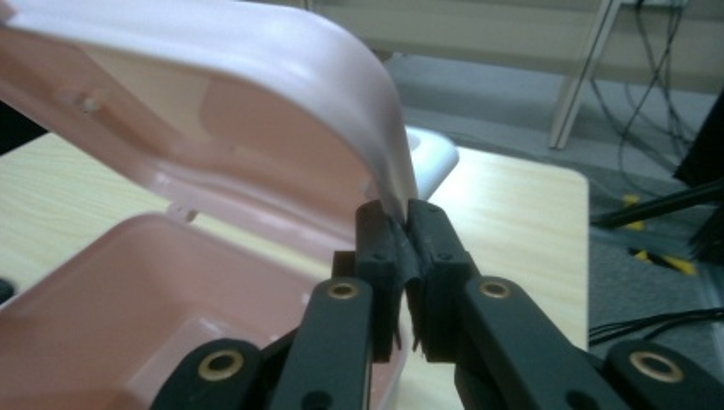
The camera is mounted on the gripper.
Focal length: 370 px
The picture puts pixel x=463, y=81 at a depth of 2.0 m.
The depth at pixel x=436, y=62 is 2.2 m.
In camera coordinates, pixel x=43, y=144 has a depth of 0.6 m.
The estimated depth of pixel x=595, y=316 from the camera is 1.0 m.
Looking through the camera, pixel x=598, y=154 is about 1.5 m away.
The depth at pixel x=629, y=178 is 1.4 m.
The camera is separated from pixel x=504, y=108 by 1.8 m.
